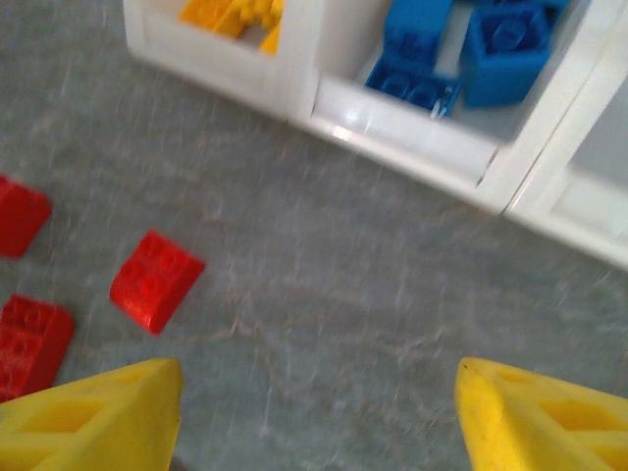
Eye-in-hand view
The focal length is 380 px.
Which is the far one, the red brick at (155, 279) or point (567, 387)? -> the red brick at (155, 279)
